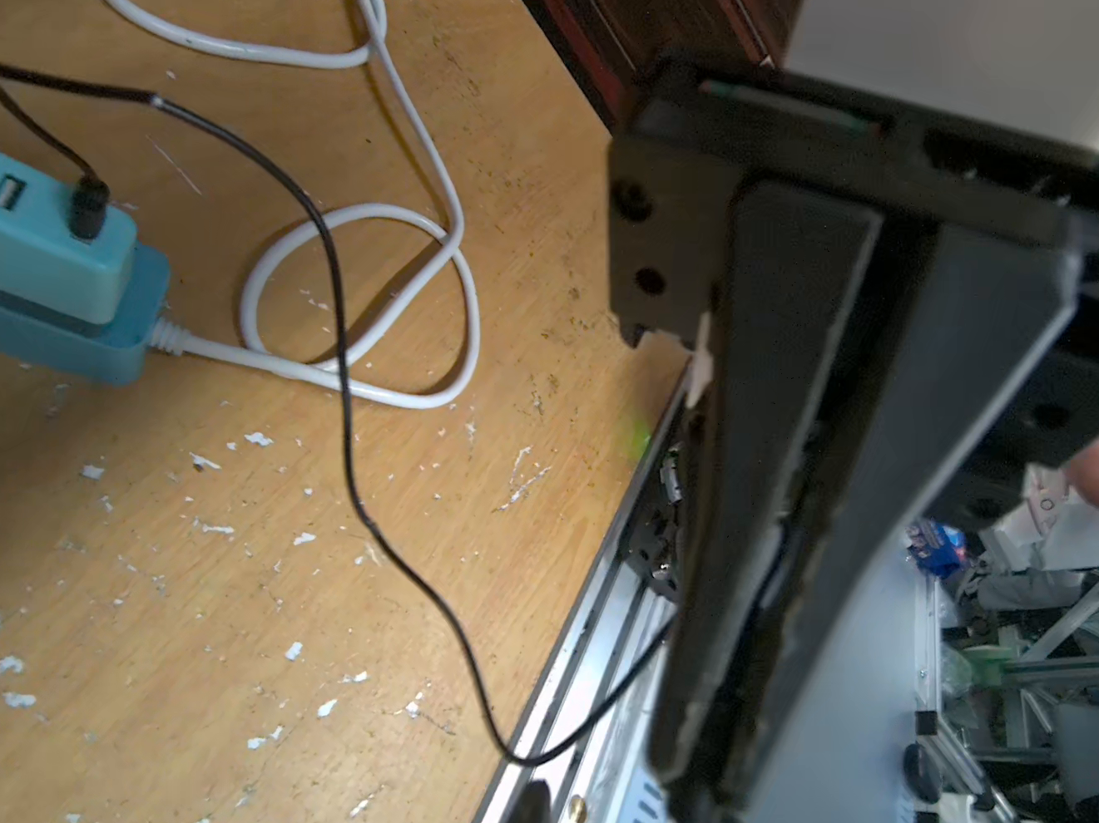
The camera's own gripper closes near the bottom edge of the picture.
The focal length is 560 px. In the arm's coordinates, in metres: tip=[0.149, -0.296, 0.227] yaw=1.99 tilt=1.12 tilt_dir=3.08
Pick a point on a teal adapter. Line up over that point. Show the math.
Teal adapter: pixel (17, 256)
Going straight down, the gripper lands at: (258, 786)
Offset right in the picture ≈ -0.119 m
Offset up in the picture ≈ 0.140 m
Picture right, in the arm's axes = (cos(yaw), sin(yaw)) = (cos(1.99), sin(1.99)) = (-0.407, 0.913)
Picture up, in the arm's axes = (-sin(yaw), cos(yaw)) = (-0.913, -0.407)
Move = offset right · picture right + offset up · picture up = -0.119 · (-0.407, 0.913) + 0.140 · (-0.913, -0.407) = (-0.079, -0.166) m
New position = tip + move = (0.149, -0.296) + (-0.079, -0.166) = (0.070, -0.462) m
Length of the move = √((-0.079)² + (-0.166)²) = 0.184 m
Lined up already (within 0.02 m)? 0.184 ≥ 0.02, so no
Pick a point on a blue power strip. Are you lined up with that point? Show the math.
Blue power strip: pixel (106, 357)
Going straight down, the gripper lands at: (258, 786)
Offset right in the picture ≈ -0.095 m
Offset up in the picture ≈ 0.140 m
Picture right, in the arm's axes = (cos(yaw), sin(yaw)) = (cos(1.99), sin(1.99)) = (-0.407, 0.913)
Picture up, in the arm's axes = (-sin(yaw), cos(yaw)) = (-0.913, -0.407)
Move = offset right · picture right + offset up · picture up = -0.095 · (-0.407, 0.913) + 0.140 · (-0.913, -0.407) = (-0.089, -0.144) m
New position = tip + move = (0.149, -0.296) + (-0.089, -0.144) = (0.060, -0.440) m
Length of the move = √((-0.089)² + (-0.144)²) = 0.169 m
Lined up (within 0.02 m)? 0.169 ≥ 0.02, so no
